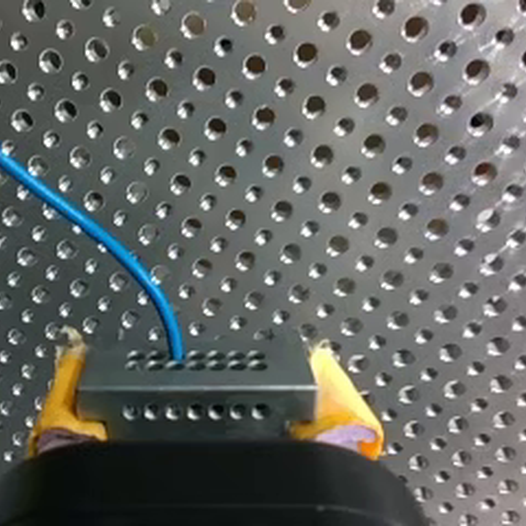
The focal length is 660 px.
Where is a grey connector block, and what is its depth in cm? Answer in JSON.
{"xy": [196, 395], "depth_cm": 11.2}
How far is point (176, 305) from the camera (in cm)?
30.8
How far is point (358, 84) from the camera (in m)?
0.256
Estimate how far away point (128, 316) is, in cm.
31.6
